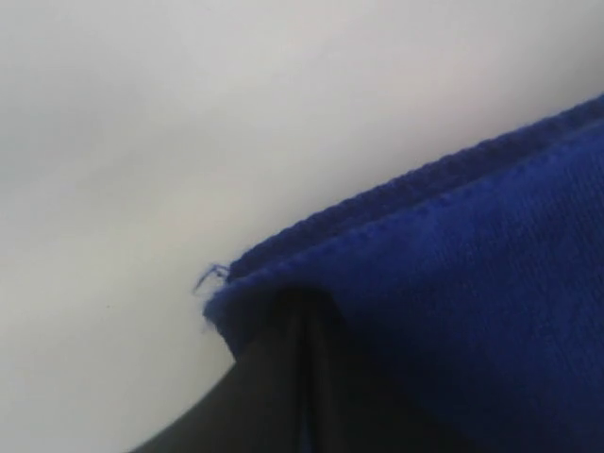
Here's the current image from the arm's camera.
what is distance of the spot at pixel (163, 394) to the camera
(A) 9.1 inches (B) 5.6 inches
B

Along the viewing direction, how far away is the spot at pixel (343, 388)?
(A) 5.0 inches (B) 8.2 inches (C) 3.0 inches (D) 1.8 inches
C

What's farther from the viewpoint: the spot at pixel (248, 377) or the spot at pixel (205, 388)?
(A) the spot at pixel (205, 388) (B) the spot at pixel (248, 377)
A

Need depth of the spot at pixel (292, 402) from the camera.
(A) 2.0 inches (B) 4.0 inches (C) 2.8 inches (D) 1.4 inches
C

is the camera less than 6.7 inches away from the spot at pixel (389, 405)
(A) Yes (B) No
A

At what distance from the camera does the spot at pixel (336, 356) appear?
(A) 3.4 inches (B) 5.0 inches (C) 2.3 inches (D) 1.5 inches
A

